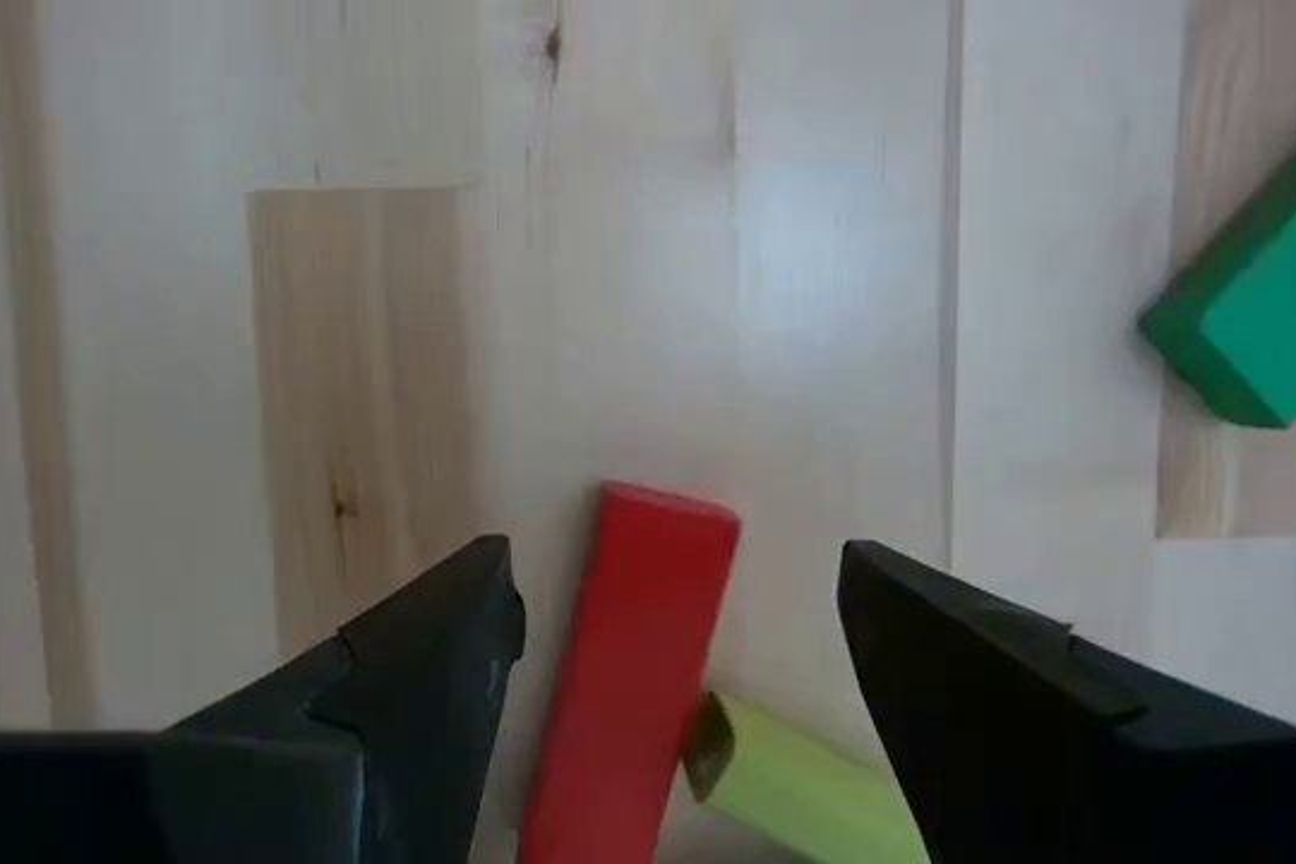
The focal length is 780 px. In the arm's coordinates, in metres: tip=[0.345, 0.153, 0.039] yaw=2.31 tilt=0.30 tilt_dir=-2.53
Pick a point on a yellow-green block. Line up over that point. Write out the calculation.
Yellow-green block: at (805, 781)
Spot straight below the gripper: (668, 530)
Gap right in the picture ~ 0.024 m
Gap up in the picture ~ -0.043 m
Picture right, in the arm's axes = (cos(yaw), sin(yaw)) = (cos(2.31), sin(2.31)) = (-0.674, 0.739)
Picture up, in the arm's axes = (-sin(yaw), cos(yaw)) = (-0.739, -0.674)
Move = gap right * picture right + gap up * picture up = 0.024 * (-0.674, 0.739) + (-0.043) * (-0.739, -0.674) = (0.016, 0.047) m
Target = tip + move = (0.345, 0.153) + (0.016, 0.047) = (0.361, 0.200) m
Length of the move = sqrt(0.016**2 + 0.047**2) = 0.050 m
Already lined up (within 0.02 m)? 0.050 >= 0.02, so no
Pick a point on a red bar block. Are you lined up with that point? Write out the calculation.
Red bar block: at (637, 673)
Spot straight below the gripper: (668, 530)
Gap right in the picture ~ -0.005 m
Gap up in the picture ~ -0.026 m
Picture right, in the arm's axes = (cos(yaw), sin(yaw)) = (cos(2.31), sin(2.31)) = (-0.674, 0.739)
Picture up, in the arm's axes = (-sin(yaw), cos(yaw)) = (-0.739, -0.674)
Move = gap right * picture right + gap up * picture up = -0.005 * (-0.674, 0.739) + (-0.026) * (-0.739, -0.674) = (0.023, 0.014) m
Target = tip + move = (0.345, 0.153) + (0.023, 0.014) = (0.368, 0.167) m
Length of the move = sqrt(0.023**2 + 0.014**2) = 0.027 m
Lined up (within 0.02 m)? 0.027 >= 0.02, so no
